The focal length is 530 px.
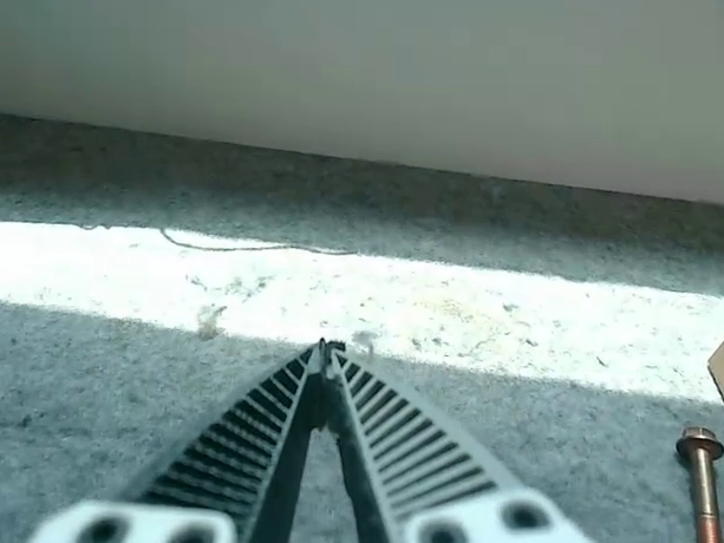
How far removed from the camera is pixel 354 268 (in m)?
0.36

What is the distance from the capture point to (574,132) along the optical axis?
45.8 cm

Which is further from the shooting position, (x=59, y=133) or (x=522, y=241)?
(x=59, y=133)

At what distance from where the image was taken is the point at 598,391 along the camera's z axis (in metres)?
0.30

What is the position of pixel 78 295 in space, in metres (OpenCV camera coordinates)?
(-0.164, 0.014, 0.309)

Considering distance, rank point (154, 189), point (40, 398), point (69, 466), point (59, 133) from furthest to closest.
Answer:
point (59, 133) > point (154, 189) > point (40, 398) > point (69, 466)

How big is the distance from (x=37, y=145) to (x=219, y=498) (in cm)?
43.9

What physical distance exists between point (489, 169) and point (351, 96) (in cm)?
14.0

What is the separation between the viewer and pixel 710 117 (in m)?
0.45

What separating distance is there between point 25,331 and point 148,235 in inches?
3.94

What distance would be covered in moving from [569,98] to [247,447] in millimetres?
430

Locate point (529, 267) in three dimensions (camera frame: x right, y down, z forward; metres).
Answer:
(0.121, -0.003, 0.385)

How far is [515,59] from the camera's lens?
0.42 meters

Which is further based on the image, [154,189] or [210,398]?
[154,189]

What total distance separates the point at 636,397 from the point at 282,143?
334mm

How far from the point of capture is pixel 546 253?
0.40 m

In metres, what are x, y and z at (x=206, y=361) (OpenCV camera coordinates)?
(-0.083, 0.048, 0.284)

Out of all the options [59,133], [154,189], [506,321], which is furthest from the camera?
[59,133]

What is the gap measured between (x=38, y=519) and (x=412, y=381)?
0.592 ft

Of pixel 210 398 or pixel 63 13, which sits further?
pixel 63 13

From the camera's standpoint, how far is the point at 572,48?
415mm

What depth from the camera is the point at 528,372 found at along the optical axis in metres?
0.31

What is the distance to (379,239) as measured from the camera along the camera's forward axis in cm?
38.9
